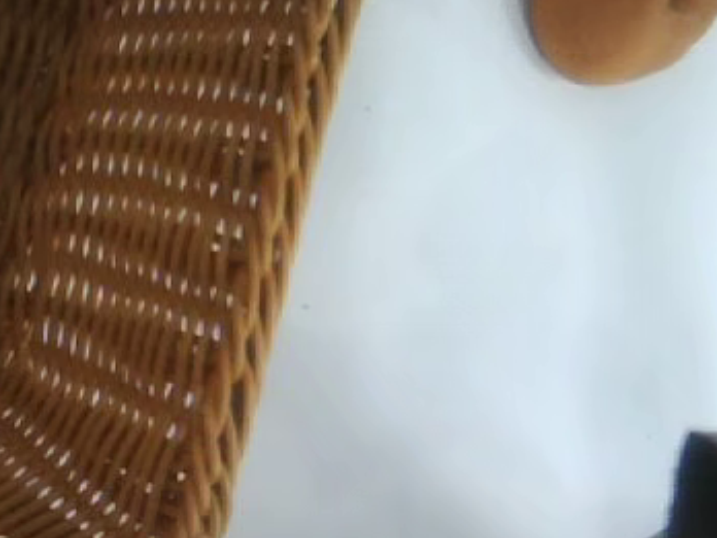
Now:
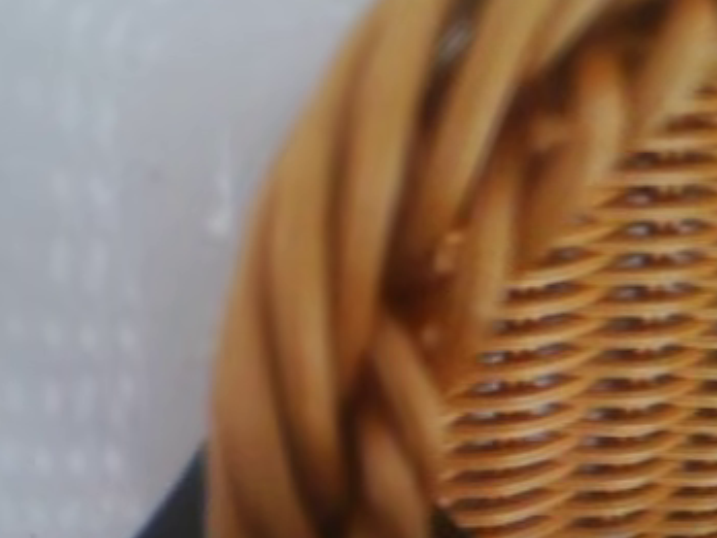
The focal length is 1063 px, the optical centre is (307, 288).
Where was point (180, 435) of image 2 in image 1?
out of view
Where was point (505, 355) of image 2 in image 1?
out of view
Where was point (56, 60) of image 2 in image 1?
out of view
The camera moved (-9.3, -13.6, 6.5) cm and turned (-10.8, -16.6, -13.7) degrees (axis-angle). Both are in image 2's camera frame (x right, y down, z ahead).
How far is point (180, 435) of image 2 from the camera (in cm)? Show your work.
In image 1: out of view, so can't triangulate
Estimated depth ~ 17.3 cm
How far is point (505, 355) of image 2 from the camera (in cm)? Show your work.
In image 1: out of view, so can't triangulate
Estimated depth ~ 15.8 cm
